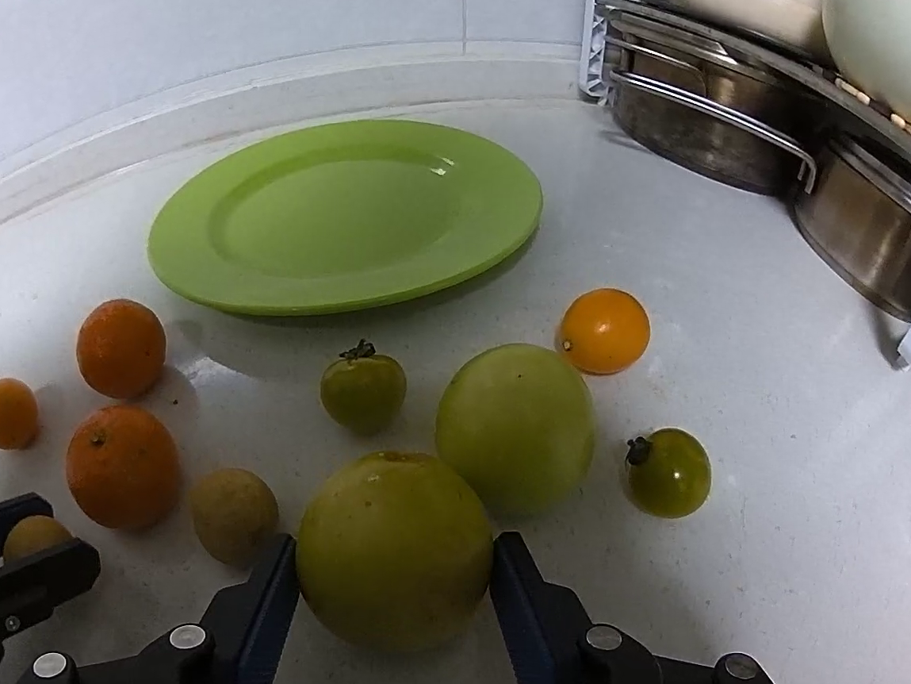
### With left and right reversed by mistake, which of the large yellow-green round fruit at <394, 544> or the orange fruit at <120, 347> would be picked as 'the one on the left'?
The large yellow-green round fruit

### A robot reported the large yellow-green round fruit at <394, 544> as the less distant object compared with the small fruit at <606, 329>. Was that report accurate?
Yes

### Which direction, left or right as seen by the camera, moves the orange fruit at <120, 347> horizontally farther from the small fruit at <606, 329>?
Left

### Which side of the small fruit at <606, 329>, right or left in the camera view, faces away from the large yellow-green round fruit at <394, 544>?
Right

